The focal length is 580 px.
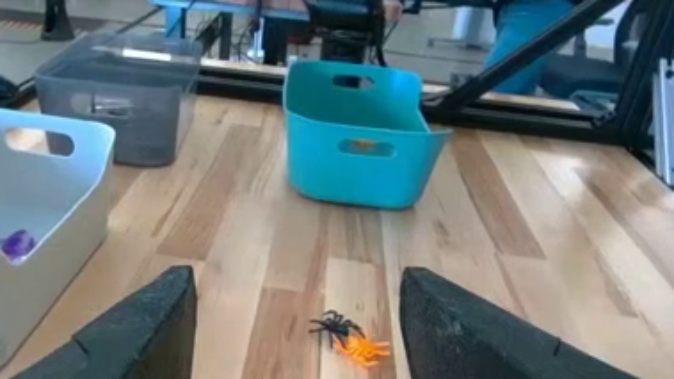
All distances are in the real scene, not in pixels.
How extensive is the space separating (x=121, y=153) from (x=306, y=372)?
0.995ft

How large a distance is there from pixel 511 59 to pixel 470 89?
2.30 inches

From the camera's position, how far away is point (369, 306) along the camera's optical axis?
39.8 cm

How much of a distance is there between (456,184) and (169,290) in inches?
21.19

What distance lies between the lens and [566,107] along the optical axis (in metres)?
0.835

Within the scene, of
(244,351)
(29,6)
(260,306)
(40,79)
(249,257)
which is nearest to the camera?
(244,351)

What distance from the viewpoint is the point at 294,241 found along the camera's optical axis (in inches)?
18.07

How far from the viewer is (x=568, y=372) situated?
0.234 ft

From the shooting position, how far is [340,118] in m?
0.683

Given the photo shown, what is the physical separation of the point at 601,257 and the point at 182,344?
0.488 metres

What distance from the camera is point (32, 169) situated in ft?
1.375

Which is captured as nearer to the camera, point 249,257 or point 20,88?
point 249,257

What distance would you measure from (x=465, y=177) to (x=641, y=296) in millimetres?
207

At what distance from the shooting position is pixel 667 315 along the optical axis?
1.470 feet

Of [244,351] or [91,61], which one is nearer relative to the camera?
[244,351]

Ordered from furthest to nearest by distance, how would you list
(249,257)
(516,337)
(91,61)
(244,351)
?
(91,61) > (249,257) > (244,351) > (516,337)

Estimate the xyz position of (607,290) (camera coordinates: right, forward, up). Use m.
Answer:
(0.200, 0.465, -0.077)

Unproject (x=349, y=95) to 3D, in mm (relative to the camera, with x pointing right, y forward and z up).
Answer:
(12, 675, 108)

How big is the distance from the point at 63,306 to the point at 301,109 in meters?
0.383

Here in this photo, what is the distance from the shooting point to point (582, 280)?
0.473m

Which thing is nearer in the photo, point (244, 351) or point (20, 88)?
point (244, 351)

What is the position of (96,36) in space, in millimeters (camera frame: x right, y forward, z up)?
(-273, 624, 175)

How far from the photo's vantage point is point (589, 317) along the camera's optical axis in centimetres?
43.0
